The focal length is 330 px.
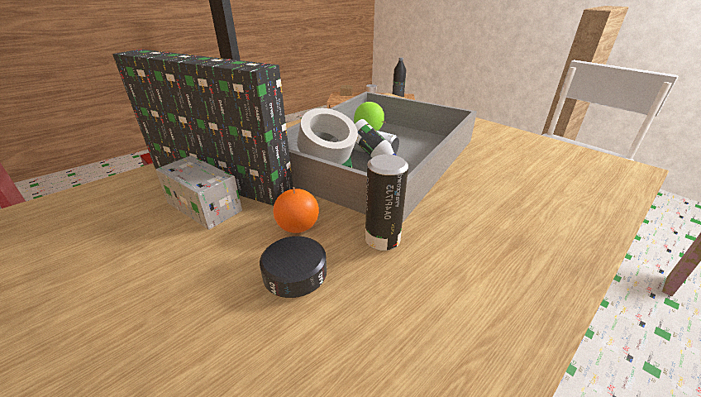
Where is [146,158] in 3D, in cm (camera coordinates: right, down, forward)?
(-108.4, -21.3, 175.2)

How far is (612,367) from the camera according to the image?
1.213m

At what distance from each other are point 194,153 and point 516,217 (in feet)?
1.881

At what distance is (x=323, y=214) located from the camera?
556 mm

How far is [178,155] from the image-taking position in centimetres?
62.5

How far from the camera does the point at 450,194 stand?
607 millimetres

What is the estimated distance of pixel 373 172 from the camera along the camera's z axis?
415 millimetres

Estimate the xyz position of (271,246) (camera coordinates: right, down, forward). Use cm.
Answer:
(-10.5, 6.4, 43.8)

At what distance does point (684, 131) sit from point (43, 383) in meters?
3.002

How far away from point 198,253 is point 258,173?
157 millimetres

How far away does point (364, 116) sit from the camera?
2.421 feet

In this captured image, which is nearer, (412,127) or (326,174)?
(326,174)

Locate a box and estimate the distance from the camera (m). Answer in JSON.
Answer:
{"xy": [200, 191], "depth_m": 0.488}

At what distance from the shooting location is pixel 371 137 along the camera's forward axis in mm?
654

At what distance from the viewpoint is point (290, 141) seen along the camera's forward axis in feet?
2.248

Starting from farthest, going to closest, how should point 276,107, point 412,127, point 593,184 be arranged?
point 412,127 > point 593,184 > point 276,107

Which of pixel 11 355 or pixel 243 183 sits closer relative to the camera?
pixel 11 355

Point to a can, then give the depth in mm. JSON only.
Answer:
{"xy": [385, 201], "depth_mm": 429}

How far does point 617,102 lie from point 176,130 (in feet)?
6.235
